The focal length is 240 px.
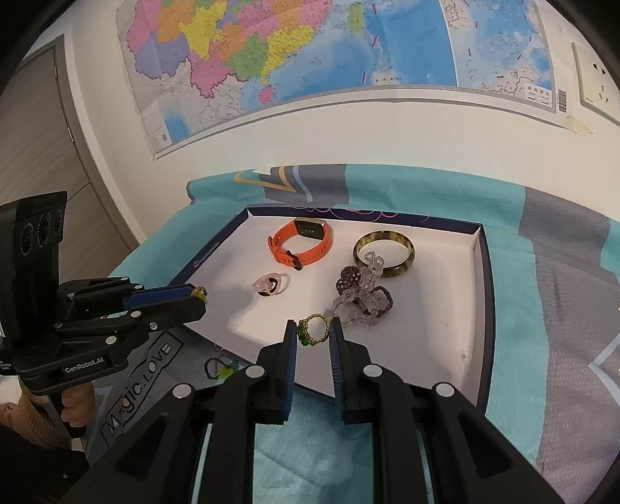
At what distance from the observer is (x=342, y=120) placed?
0.933ft

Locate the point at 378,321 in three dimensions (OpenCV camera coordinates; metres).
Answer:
(0.053, 0.042, 0.180)

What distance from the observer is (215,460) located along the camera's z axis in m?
0.041

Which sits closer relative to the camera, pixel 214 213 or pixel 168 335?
pixel 168 335

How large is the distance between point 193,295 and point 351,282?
4.95 inches

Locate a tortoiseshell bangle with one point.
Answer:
(384, 253)

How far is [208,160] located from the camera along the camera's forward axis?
1.558 ft

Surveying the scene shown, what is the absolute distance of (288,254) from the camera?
0.239 meters

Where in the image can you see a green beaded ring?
(218, 368)

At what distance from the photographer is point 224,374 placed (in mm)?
170

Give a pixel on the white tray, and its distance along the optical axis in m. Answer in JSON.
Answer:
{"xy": [233, 302], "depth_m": 0.233}

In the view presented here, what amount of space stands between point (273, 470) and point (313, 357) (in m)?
0.092

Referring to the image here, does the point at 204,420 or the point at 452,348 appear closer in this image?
the point at 204,420

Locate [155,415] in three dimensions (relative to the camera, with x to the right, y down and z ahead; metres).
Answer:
(-0.048, 0.046, 0.051)

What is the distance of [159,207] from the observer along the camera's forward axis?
803 mm

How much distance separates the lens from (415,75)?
7.56 inches

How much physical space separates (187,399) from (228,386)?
0.051ft

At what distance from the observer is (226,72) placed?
29.2 centimetres

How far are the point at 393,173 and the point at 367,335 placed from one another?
0.732 feet

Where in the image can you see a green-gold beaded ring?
[313, 330]

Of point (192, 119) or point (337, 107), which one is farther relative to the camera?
point (192, 119)

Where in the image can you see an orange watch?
(302, 244)
